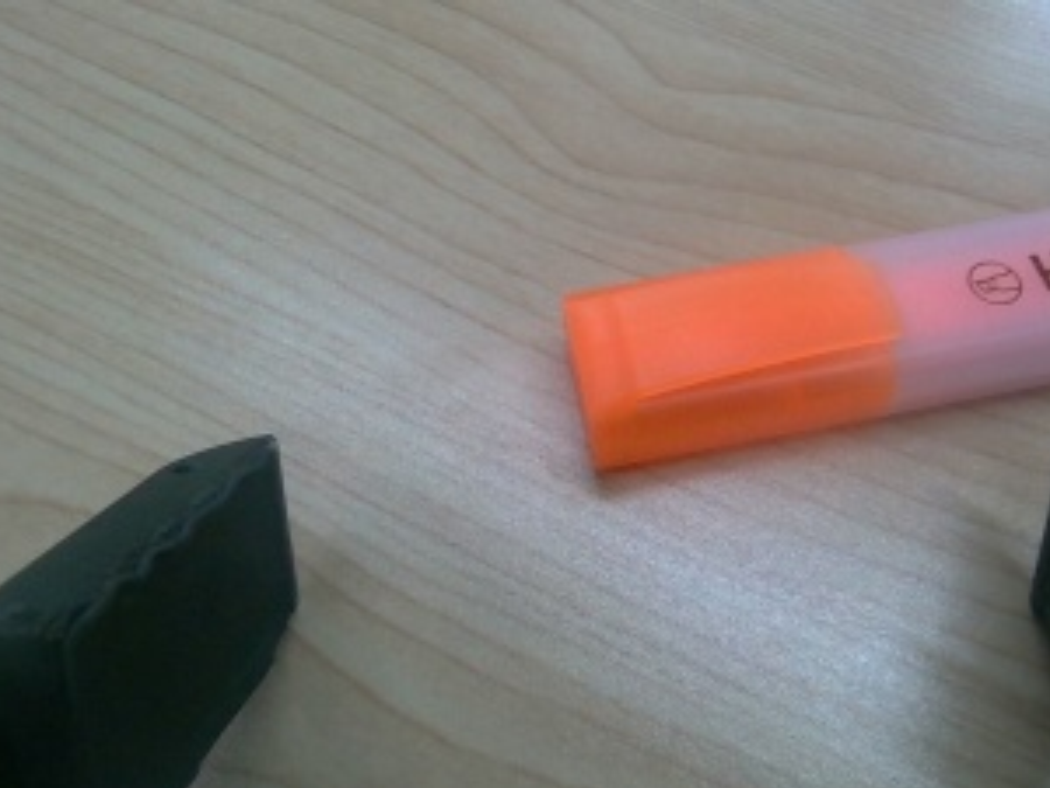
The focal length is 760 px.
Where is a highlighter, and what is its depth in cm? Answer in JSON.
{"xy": [736, 355], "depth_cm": 9.5}
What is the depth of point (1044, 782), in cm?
8.6
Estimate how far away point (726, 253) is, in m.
0.120
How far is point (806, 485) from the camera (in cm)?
10.3
